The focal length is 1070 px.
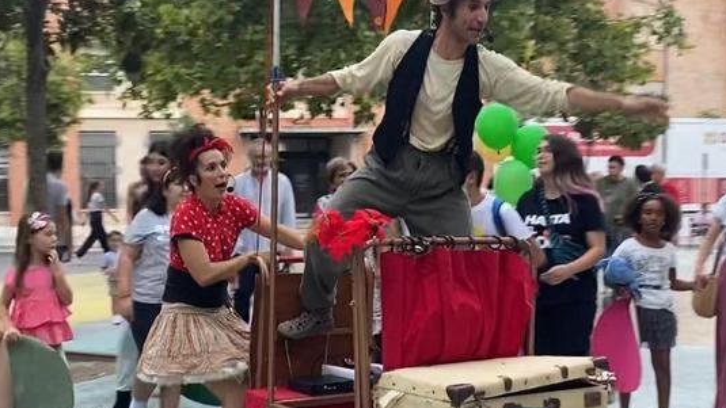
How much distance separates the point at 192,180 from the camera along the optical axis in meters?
5.32

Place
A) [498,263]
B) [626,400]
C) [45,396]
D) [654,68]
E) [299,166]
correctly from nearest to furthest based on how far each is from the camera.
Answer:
1. [498,263]
2. [45,396]
3. [626,400]
4. [654,68]
5. [299,166]

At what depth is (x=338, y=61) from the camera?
1164cm

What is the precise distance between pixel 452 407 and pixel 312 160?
3678 centimetres

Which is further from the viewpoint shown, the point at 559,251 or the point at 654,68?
the point at 654,68

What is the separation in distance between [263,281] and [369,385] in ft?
3.26

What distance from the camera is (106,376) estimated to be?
864 cm

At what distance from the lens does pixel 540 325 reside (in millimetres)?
6263

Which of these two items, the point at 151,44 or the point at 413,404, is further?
the point at 151,44

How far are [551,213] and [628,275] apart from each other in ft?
3.11

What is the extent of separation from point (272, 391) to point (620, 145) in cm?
1255

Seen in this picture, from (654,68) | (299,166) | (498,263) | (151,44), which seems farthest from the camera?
(299,166)

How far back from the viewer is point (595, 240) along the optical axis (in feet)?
20.1

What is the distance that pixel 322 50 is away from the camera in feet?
38.0

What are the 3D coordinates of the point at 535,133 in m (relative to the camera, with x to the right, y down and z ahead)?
(1.21, -0.50, 7.70)

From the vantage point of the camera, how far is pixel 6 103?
69.2 feet

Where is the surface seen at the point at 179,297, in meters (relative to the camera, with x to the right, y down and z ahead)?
(-0.94, 0.48, 5.43)

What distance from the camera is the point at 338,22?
11541 mm

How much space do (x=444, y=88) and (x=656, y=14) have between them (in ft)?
38.5

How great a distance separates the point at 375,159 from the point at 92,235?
13709mm

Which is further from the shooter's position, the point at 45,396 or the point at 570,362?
the point at 45,396

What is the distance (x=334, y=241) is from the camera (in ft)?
13.5

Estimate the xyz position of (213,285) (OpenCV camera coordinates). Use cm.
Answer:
(-76, 41, 540)
